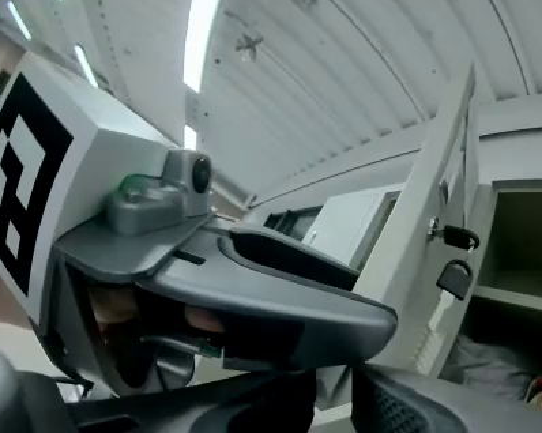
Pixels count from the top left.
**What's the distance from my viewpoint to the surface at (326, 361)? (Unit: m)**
Around 0.081 m.

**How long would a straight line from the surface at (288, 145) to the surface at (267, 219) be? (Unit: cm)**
Around 223.6 cm.

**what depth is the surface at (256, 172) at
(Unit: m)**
Around 3.995 m.

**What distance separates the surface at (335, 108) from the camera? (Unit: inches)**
Around 67.5 in.

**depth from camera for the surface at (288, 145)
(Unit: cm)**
Around 265.9 cm.

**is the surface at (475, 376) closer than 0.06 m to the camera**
Nope.

